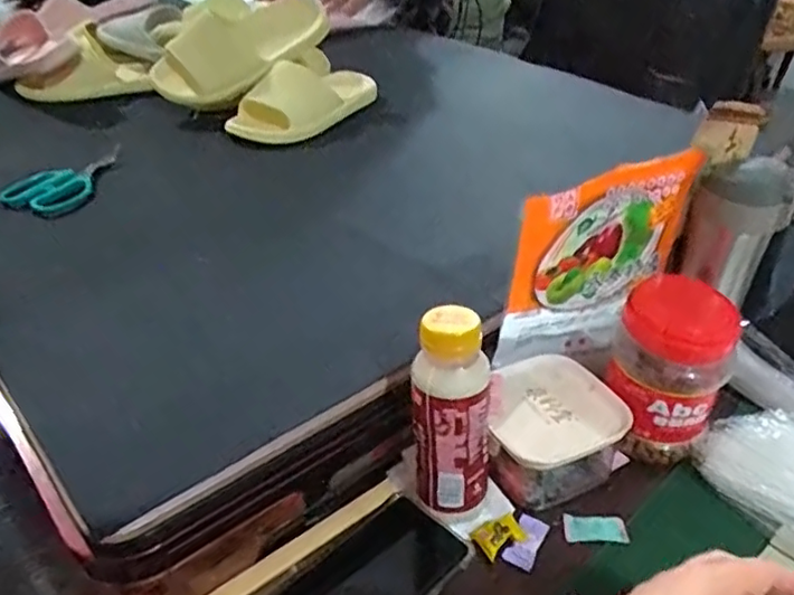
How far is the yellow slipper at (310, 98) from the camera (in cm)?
92.2
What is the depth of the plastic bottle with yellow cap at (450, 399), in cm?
47.3
